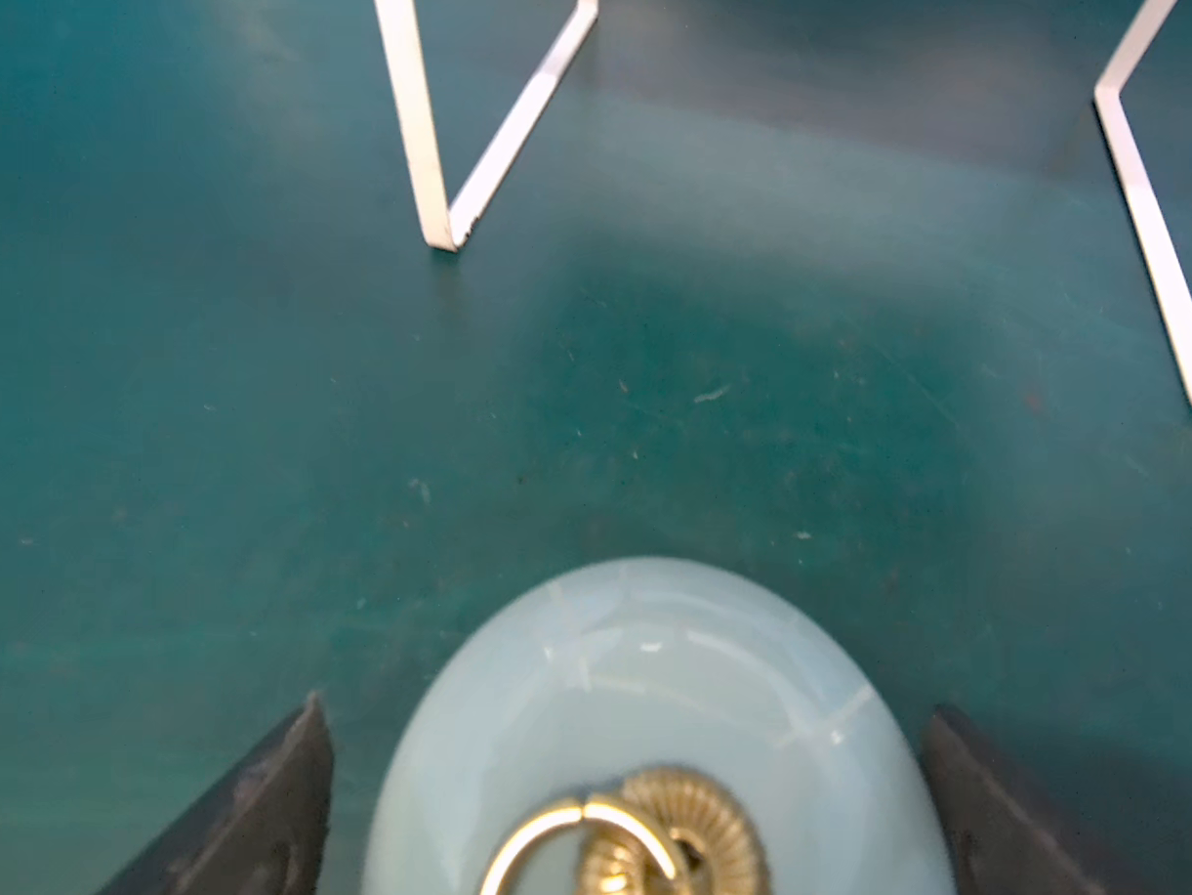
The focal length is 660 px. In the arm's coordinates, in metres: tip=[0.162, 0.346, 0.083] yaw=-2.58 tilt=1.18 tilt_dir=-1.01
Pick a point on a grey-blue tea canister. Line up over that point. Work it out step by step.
Grey-blue tea canister: pixel (648, 693)
Going straight down, the gripper lands at: (614, 764)
Offset right in the picture ~ 0.004 m
Offset up in the picture ~ 0.003 m
Picture right, in the arm's axes = (cos(yaw), sin(yaw)) = (cos(-2.58), sin(-2.58)) = (-0.846, -0.533)
Picture up, in the arm's axes = (-sin(yaw), cos(yaw)) = (0.533, -0.846)
Move = offset right * picture right + offset up * picture up = 0.004 * (-0.846, -0.533) + 0.003 * (0.533, -0.846) = (-0.002, -0.005) m
New position = tip + move = (0.162, 0.346) + (-0.002, -0.005) = (0.160, 0.341) m
Length of the move = sqrt((-0.002)**2 + (-0.005)**2) = 0.005 m
Already lined up (within 0.02 m)? 0.005 < 0.02, so yes
